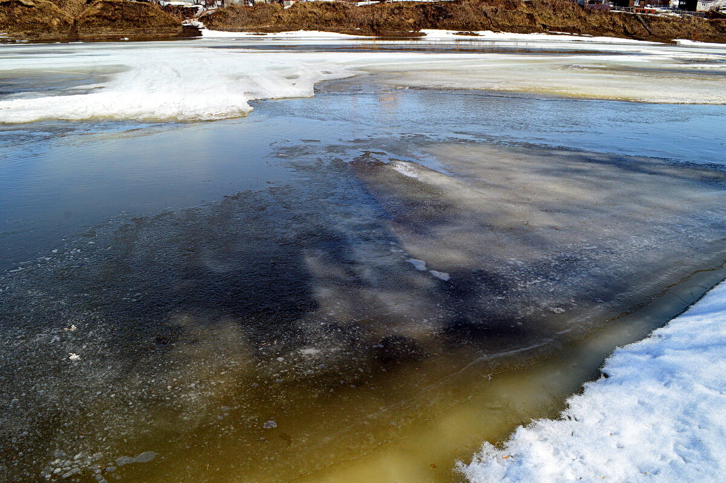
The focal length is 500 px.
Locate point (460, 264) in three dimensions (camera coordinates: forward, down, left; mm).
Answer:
(4234, 197, -827)

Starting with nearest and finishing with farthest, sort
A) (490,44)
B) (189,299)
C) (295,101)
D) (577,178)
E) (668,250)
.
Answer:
(189,299) < (668,250) < (577,178) < (295,101) < (490,44)

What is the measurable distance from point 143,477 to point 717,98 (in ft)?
50.8

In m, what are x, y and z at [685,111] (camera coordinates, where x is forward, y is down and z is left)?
(11.44, -2.98, -7.36)

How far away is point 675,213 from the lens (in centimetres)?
534

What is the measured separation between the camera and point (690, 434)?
2.32 m

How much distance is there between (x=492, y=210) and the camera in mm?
5387

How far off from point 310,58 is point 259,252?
72.8 ft

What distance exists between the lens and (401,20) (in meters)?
60.7

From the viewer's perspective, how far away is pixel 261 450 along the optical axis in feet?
7.79

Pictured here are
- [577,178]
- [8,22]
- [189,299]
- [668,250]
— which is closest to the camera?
[189,299]

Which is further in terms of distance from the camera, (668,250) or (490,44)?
(490,44)

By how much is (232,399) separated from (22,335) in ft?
5.29

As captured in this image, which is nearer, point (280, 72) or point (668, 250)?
point (668, 250)

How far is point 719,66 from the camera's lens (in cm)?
2272

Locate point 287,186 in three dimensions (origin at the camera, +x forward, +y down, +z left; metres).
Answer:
(6.14, -0.68, 0.93)

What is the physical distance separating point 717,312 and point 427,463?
2.35 m

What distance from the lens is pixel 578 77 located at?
17203 mm

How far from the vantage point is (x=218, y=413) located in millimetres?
2602

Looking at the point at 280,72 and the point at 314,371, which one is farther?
the point at 280,72

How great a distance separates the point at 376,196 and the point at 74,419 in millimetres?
3927

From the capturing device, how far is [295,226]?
4996 mm

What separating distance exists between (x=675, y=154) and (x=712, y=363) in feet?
19.9
